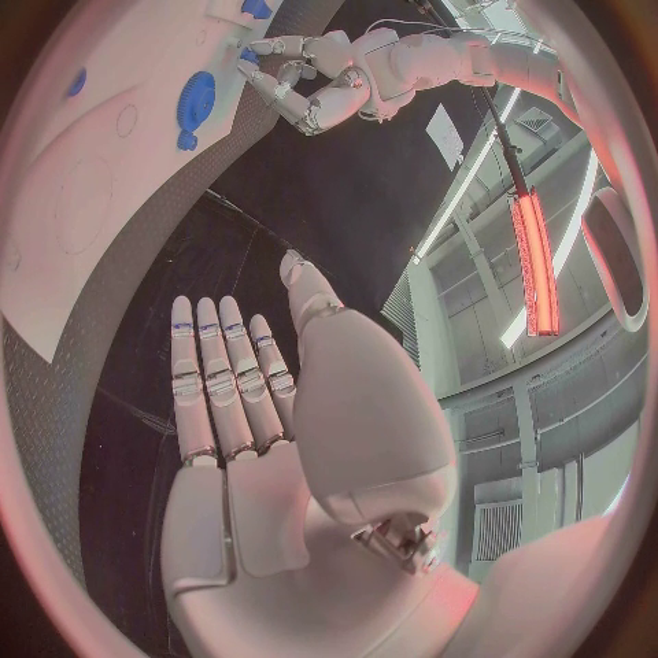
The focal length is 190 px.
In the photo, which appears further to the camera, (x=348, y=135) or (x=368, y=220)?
(x=368, y=220)

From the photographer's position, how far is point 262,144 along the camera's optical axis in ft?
2.29

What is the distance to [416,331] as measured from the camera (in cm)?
178.8

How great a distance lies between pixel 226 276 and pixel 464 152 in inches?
59.55

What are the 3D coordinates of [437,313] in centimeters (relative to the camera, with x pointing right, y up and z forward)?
(163.5, 18.0, 234.3)

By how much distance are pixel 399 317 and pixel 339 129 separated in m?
1.36

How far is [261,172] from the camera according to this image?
764 mm

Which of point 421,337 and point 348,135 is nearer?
point 348,135

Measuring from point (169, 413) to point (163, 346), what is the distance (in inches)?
8.25

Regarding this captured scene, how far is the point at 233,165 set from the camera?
0.71 m

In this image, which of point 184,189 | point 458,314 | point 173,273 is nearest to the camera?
point 184,189

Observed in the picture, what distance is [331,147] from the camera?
741mm

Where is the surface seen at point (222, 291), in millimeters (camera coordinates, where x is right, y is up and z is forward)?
(-445, 134, 743)

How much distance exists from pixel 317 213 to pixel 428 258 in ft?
8.81

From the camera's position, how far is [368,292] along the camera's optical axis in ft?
3.90

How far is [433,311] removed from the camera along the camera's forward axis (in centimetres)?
224.5

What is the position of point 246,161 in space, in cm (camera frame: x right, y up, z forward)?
(-38.1, 66.5, 72.2)

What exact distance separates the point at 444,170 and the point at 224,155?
3.917 ft

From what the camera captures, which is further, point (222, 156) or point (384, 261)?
point (384, 261)

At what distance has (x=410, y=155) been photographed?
78.0 centimetres

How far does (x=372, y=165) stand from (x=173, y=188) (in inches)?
37.08

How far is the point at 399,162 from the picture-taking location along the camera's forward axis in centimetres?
79.9

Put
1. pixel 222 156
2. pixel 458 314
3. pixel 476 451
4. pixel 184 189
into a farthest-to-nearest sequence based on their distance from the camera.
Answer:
pixel 458 314
pixel 476 451
pixel 222 156
pixel 184 189
